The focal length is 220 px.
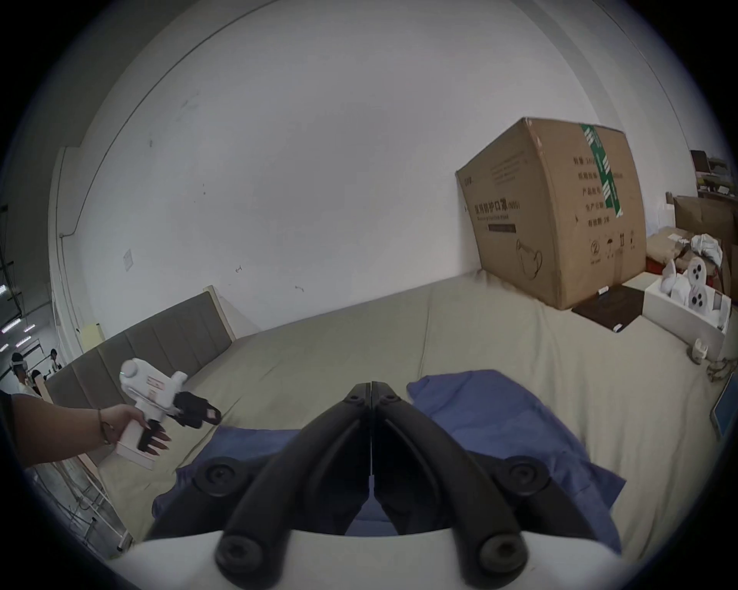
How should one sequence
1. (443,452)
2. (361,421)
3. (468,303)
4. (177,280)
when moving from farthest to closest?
(177,280)
(468,303)
(361,421)
(443,452)

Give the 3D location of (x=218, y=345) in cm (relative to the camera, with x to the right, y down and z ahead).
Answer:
(-88.1, 29.6, 105.8)

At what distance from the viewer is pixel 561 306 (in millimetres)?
423

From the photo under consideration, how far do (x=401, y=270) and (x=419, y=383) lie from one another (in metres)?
0.719

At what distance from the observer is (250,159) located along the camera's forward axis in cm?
93.0

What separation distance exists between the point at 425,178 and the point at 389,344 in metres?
0.785

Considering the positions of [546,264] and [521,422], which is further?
[546,264]

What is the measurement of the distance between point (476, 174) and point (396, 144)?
41.9 cm

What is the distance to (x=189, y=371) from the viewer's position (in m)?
0.801

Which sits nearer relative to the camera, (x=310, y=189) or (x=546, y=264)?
(x=546, y=264)

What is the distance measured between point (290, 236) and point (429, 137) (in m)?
0.854

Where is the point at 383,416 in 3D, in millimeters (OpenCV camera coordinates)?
(6, 50, 80)

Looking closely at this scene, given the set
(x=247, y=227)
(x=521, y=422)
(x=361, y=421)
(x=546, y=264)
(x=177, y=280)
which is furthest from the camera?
(x=177, y=280)

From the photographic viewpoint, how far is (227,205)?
1.011m

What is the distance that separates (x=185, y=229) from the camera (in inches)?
41.95

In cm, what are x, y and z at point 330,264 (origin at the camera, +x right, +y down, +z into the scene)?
(-19.1, -15.4, 106.5)

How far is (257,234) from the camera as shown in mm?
1049

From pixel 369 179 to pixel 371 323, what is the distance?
0.667m

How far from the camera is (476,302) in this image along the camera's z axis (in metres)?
0.651

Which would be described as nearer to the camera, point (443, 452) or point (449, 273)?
point (443, 452)

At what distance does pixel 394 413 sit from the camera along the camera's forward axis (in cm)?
7.8

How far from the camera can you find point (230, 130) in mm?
876

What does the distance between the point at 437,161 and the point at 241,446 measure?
124.4 centimetres
